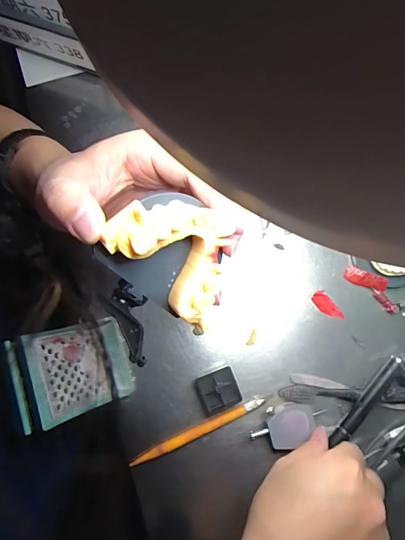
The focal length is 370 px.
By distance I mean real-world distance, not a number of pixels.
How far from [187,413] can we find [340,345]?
163mm

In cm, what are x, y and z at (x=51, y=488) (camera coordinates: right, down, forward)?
(-13.4, 19.4, 32.5)

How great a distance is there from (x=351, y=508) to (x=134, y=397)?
0.200m

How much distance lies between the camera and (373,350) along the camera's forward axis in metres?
0.361

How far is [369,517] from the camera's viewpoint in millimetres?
226

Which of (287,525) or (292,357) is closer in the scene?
(287,525)

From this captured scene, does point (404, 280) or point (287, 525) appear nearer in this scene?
point (287, 525)

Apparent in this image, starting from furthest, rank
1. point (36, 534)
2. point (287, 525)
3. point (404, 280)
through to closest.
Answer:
point (404, 280)
point (36, 534)
point (287, 525)

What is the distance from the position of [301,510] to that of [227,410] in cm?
11.9

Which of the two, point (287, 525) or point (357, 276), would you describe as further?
point (357, 276)

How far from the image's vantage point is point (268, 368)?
1.167ft

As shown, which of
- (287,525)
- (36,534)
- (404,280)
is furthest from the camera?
(404,280)

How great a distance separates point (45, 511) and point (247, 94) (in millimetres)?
373

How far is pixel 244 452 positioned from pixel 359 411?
0.364ft

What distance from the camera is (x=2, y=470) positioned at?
314 millimetres

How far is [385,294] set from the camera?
36.3 cm

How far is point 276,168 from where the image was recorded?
0.317 feet

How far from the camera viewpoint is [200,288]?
0.200 meters

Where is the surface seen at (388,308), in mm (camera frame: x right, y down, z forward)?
(184, 38, 363)

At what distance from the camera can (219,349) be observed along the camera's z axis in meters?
0.355

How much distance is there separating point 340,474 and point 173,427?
6.31 inches

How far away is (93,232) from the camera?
0.564 ft

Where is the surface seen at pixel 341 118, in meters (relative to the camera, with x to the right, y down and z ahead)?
(0.031, -0.034, 0.082)
